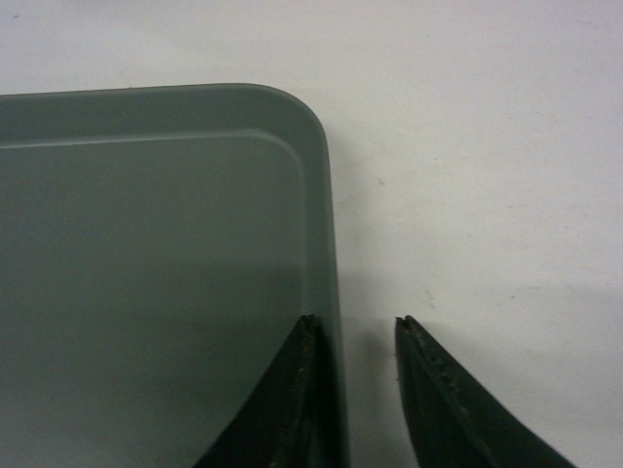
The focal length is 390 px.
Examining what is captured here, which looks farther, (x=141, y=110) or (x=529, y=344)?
(x=141, y=110)

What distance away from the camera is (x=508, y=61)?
0.161 m

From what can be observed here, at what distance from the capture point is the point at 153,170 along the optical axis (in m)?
0.134

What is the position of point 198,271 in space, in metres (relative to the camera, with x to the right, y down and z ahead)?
(-0.035, 0.009, 0.115)

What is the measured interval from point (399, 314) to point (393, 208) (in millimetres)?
37

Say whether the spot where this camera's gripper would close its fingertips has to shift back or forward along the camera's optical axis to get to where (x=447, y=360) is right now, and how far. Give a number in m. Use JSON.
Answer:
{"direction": "back", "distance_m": 0.022}

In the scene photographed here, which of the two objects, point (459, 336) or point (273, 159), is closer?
point (459, 336)

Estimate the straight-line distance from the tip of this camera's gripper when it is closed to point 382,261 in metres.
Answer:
0.024

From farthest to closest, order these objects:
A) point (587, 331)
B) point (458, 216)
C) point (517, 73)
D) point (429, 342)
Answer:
point (517, 73), point (458, 216), point (587, 331), point (429, 342)

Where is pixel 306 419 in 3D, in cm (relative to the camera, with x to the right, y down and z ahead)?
(-0.2, 3.5, 7.5)

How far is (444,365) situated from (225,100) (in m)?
0.115

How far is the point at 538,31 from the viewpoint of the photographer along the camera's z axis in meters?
0.174

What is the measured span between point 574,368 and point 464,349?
2.8 centimetres

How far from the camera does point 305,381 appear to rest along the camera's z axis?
7.4 centimetres

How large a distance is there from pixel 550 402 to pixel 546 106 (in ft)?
0.351

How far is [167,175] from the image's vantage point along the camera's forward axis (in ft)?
0.434

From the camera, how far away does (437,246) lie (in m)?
0.122

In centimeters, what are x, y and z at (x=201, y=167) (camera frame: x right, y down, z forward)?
(-4.0, -2.5, 13.2)

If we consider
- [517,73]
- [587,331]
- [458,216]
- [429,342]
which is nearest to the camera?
[429,342]

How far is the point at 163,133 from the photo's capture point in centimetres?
14.0

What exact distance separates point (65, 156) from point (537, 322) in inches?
6.45

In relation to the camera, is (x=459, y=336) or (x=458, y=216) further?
(x=458, y=216)

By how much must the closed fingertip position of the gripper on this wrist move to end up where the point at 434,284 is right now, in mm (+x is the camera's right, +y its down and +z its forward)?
(25, -10, 13)

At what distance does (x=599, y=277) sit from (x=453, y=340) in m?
0.049

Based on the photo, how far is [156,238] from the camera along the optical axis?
0.122 meters

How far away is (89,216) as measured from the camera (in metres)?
0.129

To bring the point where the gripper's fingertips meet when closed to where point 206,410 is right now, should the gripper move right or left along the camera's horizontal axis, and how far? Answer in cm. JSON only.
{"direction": "left", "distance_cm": 3.7}
